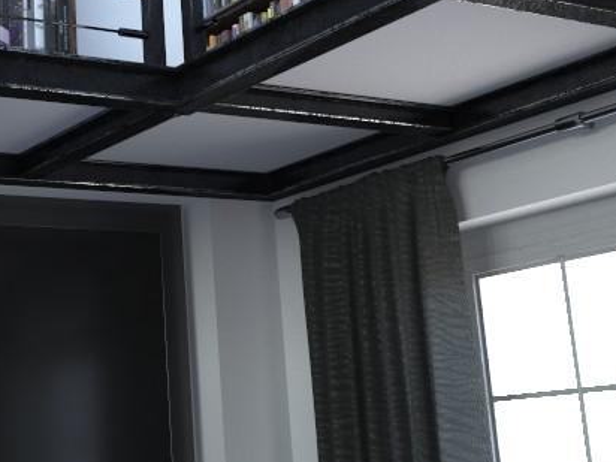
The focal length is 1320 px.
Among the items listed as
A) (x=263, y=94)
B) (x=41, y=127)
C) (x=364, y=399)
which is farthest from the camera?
(x=364, y=399)

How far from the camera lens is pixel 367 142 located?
3.94 meters

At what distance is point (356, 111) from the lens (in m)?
3.45

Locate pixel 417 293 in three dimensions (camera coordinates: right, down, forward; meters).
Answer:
(0.30, 0.17, 3.69)

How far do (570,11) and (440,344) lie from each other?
3.90 ft

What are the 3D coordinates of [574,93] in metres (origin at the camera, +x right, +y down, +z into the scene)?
(0.65, -0.34, 3.28)

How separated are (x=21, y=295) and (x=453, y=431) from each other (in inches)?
51.8

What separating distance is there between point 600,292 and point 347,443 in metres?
0.87

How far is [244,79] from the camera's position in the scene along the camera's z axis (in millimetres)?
2919

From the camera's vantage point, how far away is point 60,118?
11.2 ft

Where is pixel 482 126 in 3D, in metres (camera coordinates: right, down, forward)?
(0.46, -0.28, 3.55)

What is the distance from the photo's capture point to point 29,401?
12.7 ft

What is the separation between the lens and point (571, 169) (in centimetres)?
338

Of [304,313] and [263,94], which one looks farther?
[304,313]

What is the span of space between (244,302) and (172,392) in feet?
1.18

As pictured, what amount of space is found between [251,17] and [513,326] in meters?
1.22

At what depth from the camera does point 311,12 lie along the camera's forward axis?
2727mm

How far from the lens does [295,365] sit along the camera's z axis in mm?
4276

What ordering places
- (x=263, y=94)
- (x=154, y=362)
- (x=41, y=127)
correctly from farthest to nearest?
(x=154, y=362), (x=41, y=127), (x=263, y=94)

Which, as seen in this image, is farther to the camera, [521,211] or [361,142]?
[361,142]

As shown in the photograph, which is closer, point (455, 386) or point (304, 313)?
point (455, 386)

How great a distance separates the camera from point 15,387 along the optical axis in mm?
3862

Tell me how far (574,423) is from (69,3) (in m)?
1.79
